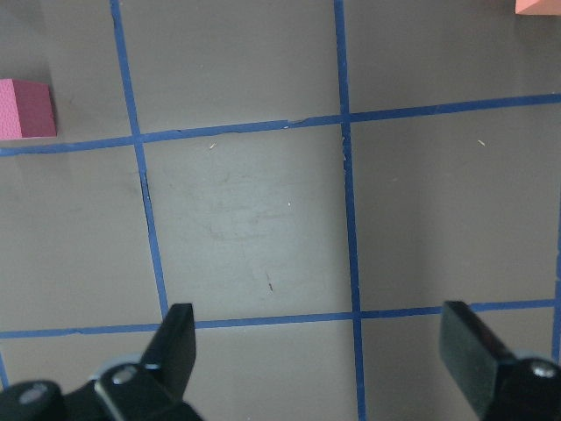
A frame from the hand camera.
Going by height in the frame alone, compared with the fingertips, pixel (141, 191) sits higher.
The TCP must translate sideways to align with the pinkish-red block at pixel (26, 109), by 296 millimetres to the left.
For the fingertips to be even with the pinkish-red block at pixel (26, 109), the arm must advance 292 millimetres.
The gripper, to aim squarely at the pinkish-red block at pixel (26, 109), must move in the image up.
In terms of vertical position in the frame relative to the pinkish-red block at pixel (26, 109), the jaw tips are further down.
